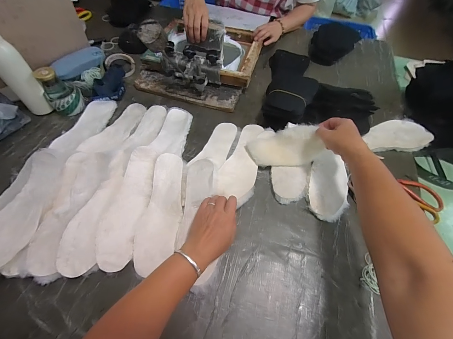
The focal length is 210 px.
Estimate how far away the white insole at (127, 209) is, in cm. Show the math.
Edge pixels: (145, 146), (106, 272)
Real span: about 28.4 cm
Span in pixels = sqrt((145 - 106)^2 + (272 - 146)^2) = 132 px
Distance from the camera = focal length * real span / span in pixels = 210 * 28.4 / 132 = 45.2 cm
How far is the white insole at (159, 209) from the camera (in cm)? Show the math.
Edge pixels: (173, 153), (145, 277)
Real span: about 27.7 cm
Span in pixels = sqrt((173 - 145)^2 + (277 - 153)^2) = 127 px
Distance from the camera = focal length * real span / span in pixels = 210 * 27.7 / 127 = 45.8 cm
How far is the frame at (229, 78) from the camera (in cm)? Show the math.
Edge pixels: (141, 56), (249, 83)
Real span: about 36.0 cm
Span in pixels = sqrt((249 - 141)^2 + (83 - 56)^2) = 111 px
Distance from the camera = focal length * real span / span in pixels = 210 * 36.0 / 111 = 68.1 cm
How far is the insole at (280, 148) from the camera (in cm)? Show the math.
Edge pixels: (247, 151), (318, 126)
Real span: about 18.3 cm
Span in pixels = sqrt((318 - 247)^2 + (151 - 126)^2) = 75 px
Distance from the camera = focal length * real span / span in pixels = 210 * 18.3 / 75 = 51.2 cm
